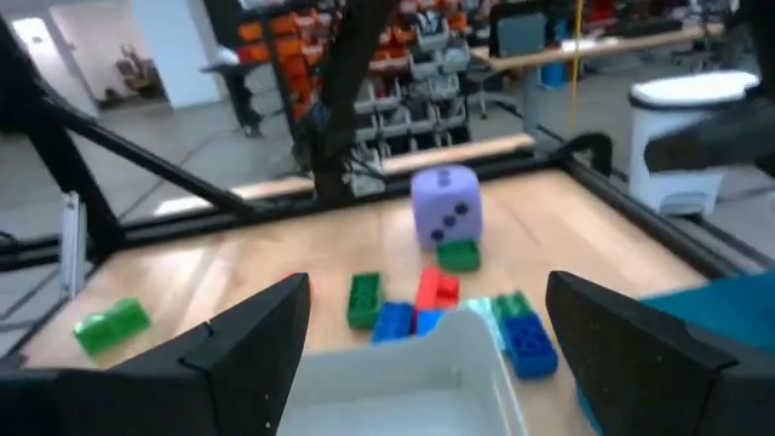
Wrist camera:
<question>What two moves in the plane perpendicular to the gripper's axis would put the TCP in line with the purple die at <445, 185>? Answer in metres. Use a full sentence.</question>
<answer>To center the purple die at <445, 185> on the tool axis, the gripper moves 0.05 metres to the right and 0.07 metres down.</answer>
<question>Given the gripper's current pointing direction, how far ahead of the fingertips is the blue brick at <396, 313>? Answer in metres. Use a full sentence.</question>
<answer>For the fingertips to be even with the blue brick at <396, 313>, the arm must advance 0.21 metres.</answer>
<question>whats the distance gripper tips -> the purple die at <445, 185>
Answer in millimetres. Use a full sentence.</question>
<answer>The purple die at <445, 185> is located 354 millimetres from the end effector's fingertips.</answer>
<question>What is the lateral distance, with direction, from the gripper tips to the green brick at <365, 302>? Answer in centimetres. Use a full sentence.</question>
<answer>The left-right offset of the green brick at <365, 302> with respect to the end effector is 4 centimetres to the left.</answer>
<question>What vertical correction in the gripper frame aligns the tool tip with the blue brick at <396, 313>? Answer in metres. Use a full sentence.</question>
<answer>The TCP, moving up or down in the gripper's own frame to center on the blue brick at <396, 313>, needs to go 0.15 metres down.</answer>
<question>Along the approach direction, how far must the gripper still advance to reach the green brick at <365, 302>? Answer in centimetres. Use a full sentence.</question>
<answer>The green brick at <365, 302> lies ahead of the gripper tips, along the gripper axis, by 24 centimetres.</answer>
